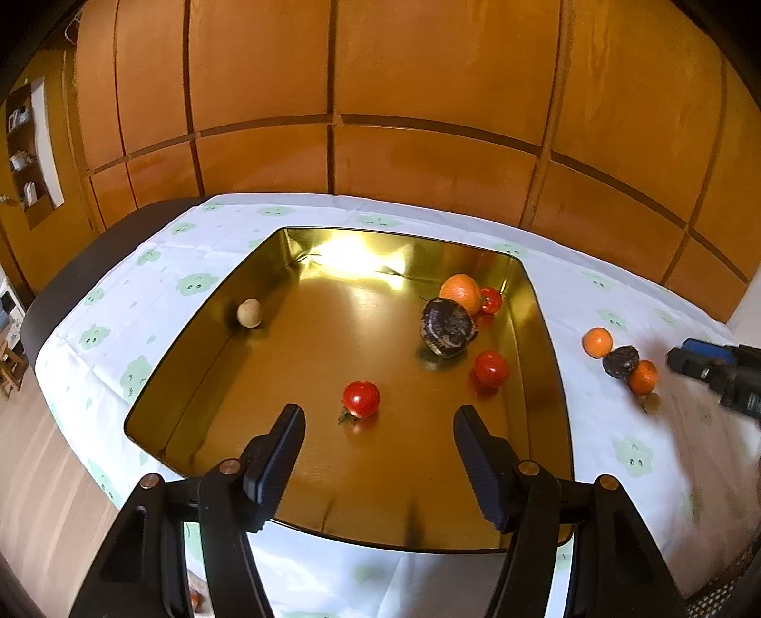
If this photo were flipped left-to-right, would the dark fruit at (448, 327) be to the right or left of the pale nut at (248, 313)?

Left

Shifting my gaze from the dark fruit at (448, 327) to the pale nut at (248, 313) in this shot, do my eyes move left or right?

Left

